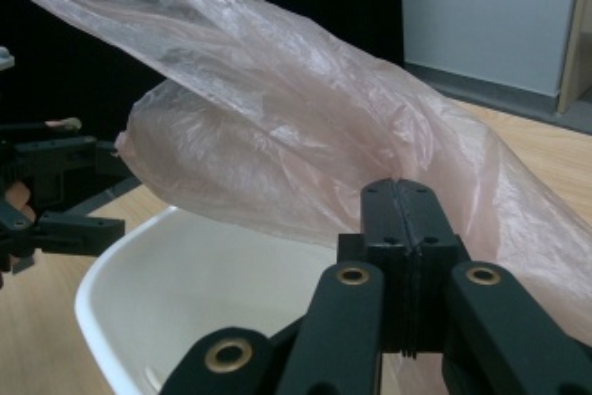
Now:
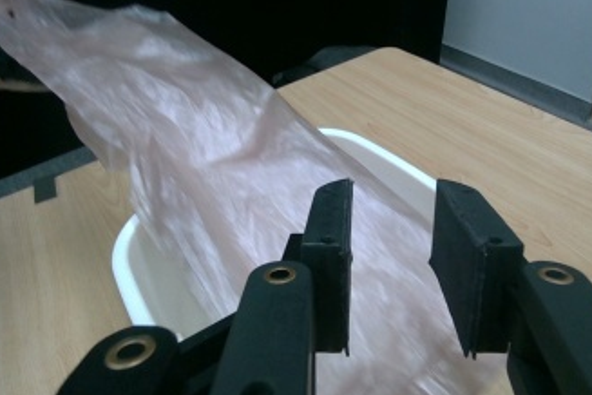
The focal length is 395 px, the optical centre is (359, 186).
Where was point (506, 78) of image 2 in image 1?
[471, 86]
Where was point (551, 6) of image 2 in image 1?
[500, 12]
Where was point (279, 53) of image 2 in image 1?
hidden
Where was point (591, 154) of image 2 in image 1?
[545, 144]
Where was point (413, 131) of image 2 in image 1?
hidden
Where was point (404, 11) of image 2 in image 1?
[363, 37]
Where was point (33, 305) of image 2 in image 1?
[15, 376]
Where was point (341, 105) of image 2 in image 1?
hidden
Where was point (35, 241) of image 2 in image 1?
[13, 312]
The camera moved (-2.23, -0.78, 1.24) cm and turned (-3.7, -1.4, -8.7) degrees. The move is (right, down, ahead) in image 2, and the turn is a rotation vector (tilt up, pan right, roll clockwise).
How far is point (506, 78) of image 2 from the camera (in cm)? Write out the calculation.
In image 1: (471, 86)
Lens distortion: small
Without the rotation = (471, 86) rotated by (3.7, 1.4, 8.7) degrees = (500, 77)
Shift in x = 500 − 506 = -6 px, too small to triangulate
Estimated depth ≈ 164.4 cm
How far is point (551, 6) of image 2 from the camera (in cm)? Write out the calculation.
In image 1: (500, 12)
Lens distortion: small
Without the rotation = (500, 12) rotated by (3.7, 1.4, 8.7) degrees = (543, 4)
Shift in x = 543 − 551 = -8 px, too small to triangulate
Estimated depth ≈ 139.0 cm
